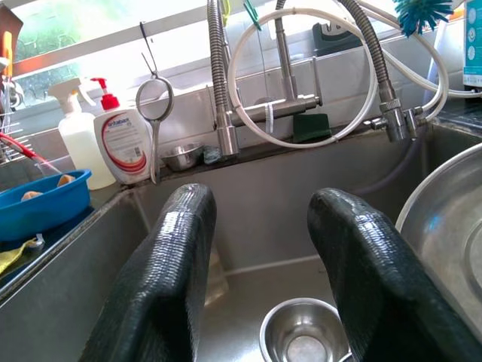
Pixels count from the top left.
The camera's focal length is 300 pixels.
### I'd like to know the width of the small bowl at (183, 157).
6.9 cm

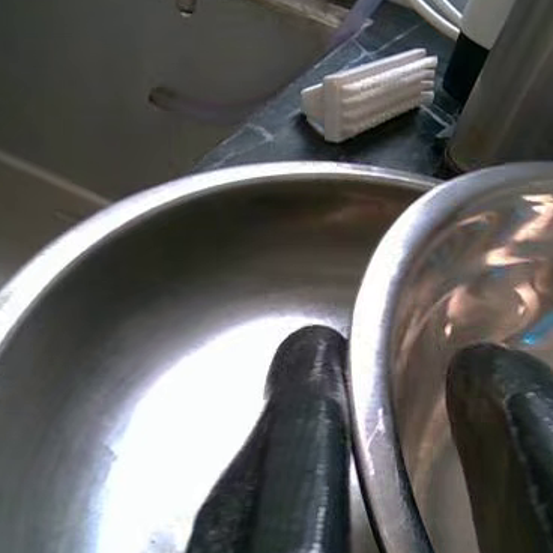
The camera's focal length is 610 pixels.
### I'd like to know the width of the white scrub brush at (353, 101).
2.4 cm

